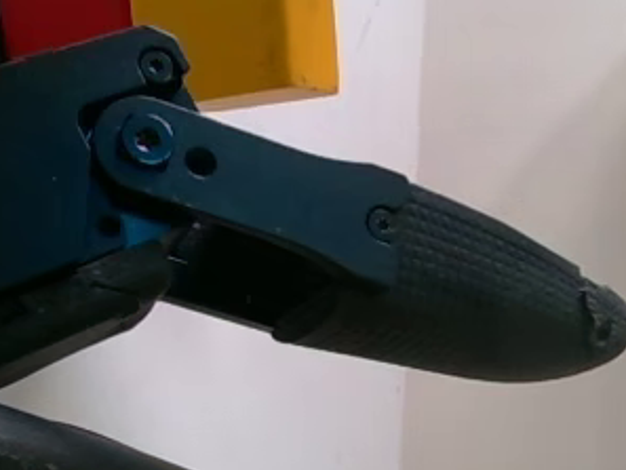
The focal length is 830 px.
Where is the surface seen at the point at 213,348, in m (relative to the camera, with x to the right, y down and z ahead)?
(-0.042, 0.048, 0.348)

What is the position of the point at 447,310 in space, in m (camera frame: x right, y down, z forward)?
(0.015, 0.009, 0.099)

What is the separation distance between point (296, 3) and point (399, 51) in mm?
454

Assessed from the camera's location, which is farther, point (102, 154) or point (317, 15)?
point (317, 15)

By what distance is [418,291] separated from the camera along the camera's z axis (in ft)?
0.316

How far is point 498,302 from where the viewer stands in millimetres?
101

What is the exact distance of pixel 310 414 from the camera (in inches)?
17.19

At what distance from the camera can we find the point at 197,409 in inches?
12.96

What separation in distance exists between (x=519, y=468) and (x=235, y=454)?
0.258 m

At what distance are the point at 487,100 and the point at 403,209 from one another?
60.0 cm

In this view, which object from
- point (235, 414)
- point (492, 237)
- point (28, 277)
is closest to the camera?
point (28, 277)

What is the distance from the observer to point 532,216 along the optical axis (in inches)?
24.48

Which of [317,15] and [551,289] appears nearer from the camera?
[551,289]

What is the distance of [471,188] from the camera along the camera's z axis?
64.7cm

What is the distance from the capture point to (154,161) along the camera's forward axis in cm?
8.5

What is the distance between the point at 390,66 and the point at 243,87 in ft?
1.402

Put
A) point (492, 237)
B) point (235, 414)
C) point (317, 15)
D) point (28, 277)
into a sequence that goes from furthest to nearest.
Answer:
1. point (235, 414)
2. point (317, 15)
3. point (492, 237)
4. point (28, 277)

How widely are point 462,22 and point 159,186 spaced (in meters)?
0.665

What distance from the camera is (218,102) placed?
222mm

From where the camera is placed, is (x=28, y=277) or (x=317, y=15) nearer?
(x=28, y=277)

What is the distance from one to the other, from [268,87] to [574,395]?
0.412 metres

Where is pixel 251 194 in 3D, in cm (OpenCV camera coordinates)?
(-0.7, -0.4, 9.0)

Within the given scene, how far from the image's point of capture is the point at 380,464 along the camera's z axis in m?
0.533
